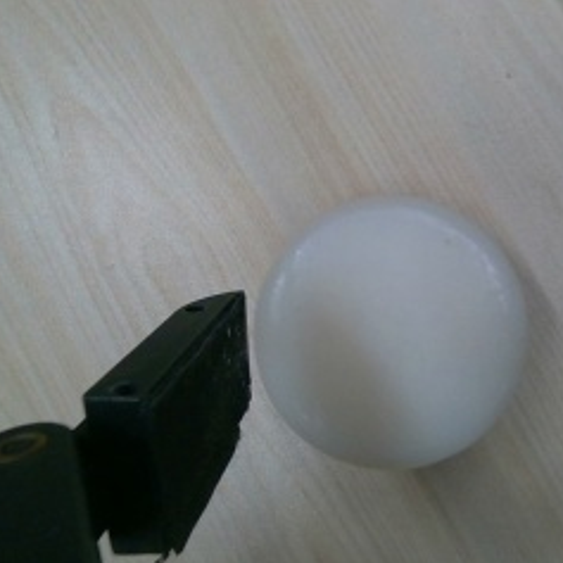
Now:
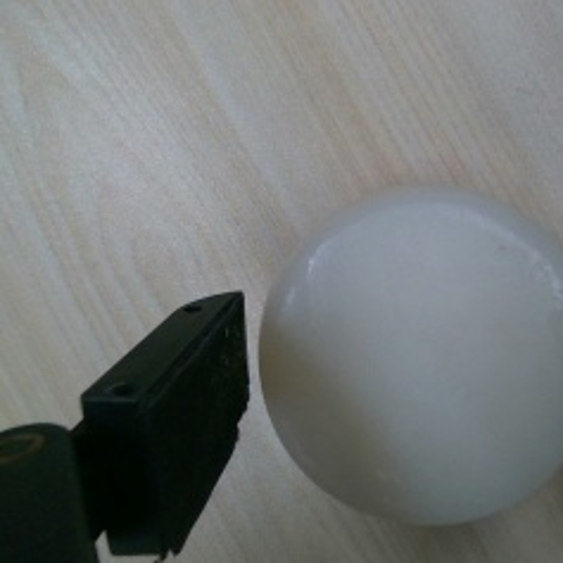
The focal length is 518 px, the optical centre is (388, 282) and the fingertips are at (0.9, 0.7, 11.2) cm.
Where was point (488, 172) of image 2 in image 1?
[442, 189]
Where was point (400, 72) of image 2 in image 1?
[370, 109]
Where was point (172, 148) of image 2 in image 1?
[180, 170]
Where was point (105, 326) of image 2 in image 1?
[118, 320]
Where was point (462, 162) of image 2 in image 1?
[421, 182]
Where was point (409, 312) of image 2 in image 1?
[376, 293]
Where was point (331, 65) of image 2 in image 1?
[314, 103]
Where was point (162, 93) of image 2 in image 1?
[173, 125]
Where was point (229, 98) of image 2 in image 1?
[229, 129]
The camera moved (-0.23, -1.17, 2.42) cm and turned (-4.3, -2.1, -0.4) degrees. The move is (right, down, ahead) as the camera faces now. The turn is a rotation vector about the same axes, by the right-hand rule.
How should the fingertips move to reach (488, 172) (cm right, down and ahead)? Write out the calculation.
Same point in image 1: (442, 189)
Lens distortion: small
Corrected for the turn = (442, 189) rotated by (4.3, 2.1, 0.4) degrees = (463, 148)
Parallax in x = 463 - 488 = -25 px
Pixels from centre = 463 - 388 = 75 px
Depth = (focal length * move right - pixels from centre * move ahead) / parallax = (518 * (-0.23) - 75 * 2.42) / (-25) = (-119.14 - 181.5) / (-25) = -300.64 / (-25) = 12.0 cm
Right of the camera = (x - centre x) * depth / focal length = (488 - 388) * 12.0 / 518 = 2.3 cm
Down from the camera = (y - centre y) * depth / focal length = (172 - 282) * 12.0 / 518 = -2.5 cm
Offset = (right, down, depth) - fingertips = (2.3, -2.5, 12.0) - (0.9, 0.7, 11.2) = (1.4, -3.2, 0.8) cm
Is that point where the fingertips would close? no
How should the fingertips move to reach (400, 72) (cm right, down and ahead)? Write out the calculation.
Same point in image 1: (370, 109)
Lens distortion: small
Corrected for the turn = (370, 109) rotated by (4.3, 2.1, 0.4) degrees = (390, 65)
Parallax in x = 390 - 400 = -10 px
Pixels from centre = 390 - 388 = 2 px
Depth = (focal length * move right - pixels from centre * move ahead) / parallax = (518 * (-0.23) - 2 * 2.42) / (-10) = (-119.14 - 4.84) / (-10) = -123.98 / (-10) = 12.4 cm
Right of the camera = (x - centre x) * depth / focal length = (400 - 388) * 12.4 / 518 = 0.3 cm
Down from the camera = (y - centre y) * depth / focal length = (72 - 282) * 12.4 / 518 = -5.0 cm
Offset = (right, down, depth) - fingertips = (0.3, -5.0, 12.4) - (0.9, 0.7, 11.2) = (-0.6, -5.7, 1.2) cm
Is that point where the fingertips would close? no
